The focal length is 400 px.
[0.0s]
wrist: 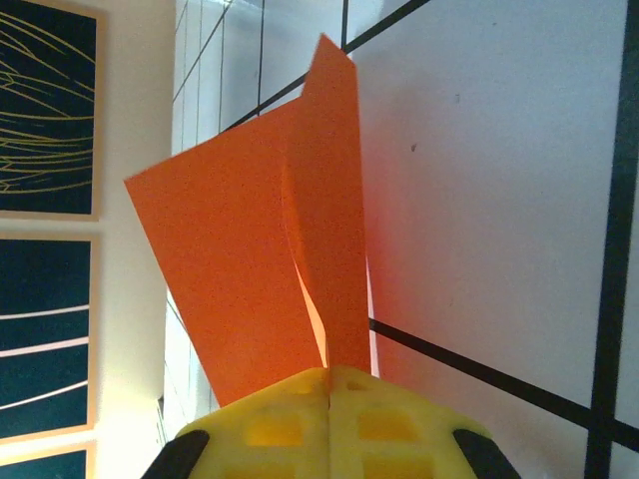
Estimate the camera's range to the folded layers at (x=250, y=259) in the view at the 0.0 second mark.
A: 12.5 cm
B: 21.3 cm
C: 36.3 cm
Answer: A
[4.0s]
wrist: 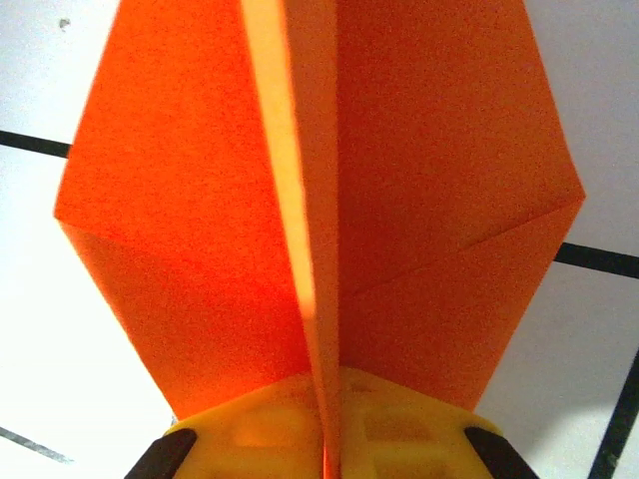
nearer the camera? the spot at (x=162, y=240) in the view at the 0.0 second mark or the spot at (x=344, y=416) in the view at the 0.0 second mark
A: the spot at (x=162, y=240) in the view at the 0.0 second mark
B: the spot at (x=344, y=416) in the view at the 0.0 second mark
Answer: B
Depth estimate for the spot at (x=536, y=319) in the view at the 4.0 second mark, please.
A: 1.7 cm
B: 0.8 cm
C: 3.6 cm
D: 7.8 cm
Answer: D
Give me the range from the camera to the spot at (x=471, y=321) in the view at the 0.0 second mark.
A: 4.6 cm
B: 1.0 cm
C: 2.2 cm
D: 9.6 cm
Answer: D
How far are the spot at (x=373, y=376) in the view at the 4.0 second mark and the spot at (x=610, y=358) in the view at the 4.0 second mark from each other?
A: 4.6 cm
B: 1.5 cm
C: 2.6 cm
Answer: A
